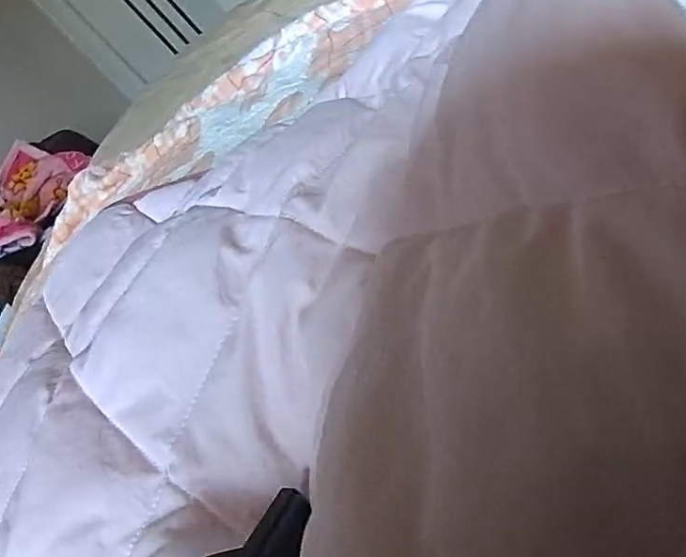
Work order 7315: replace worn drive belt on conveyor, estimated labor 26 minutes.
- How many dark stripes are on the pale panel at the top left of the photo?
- There are three dark stripes.
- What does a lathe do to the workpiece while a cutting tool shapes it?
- It spins the workpiece.
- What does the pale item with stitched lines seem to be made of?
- It seems to be made of soft, padded fabric.
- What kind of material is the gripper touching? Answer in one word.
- Fabric
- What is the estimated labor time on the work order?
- The estimated labor time is 26 minutes.
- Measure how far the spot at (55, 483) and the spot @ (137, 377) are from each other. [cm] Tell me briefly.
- Estimated: 4.3 cm.
